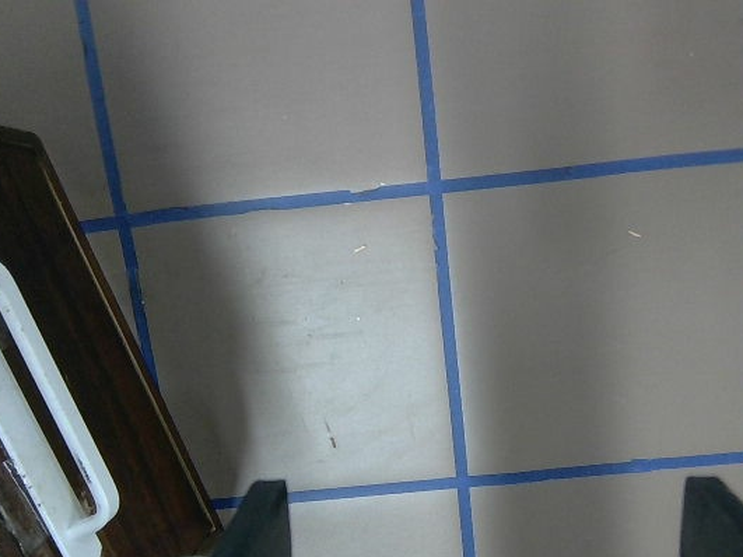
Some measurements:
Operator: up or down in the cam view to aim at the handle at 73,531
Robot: down
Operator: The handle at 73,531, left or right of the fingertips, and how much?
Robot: 8.6 inches to the left
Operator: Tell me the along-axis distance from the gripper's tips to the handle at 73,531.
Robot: about 7.1 inches
